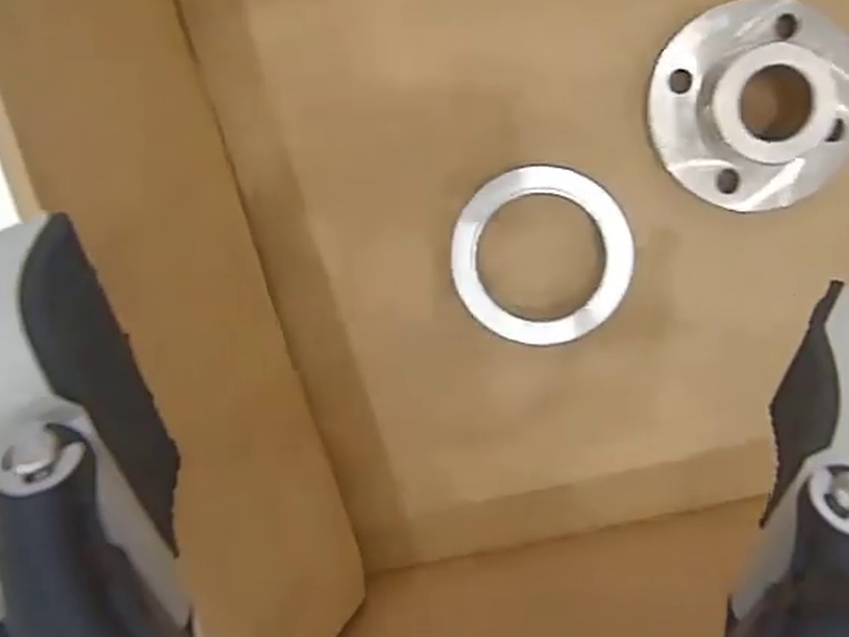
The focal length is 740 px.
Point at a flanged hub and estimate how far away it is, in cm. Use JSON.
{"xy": [706, 159], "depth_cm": 19.5}
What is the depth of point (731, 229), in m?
0.205
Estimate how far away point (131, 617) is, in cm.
7.2
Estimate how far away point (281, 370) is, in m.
0.215
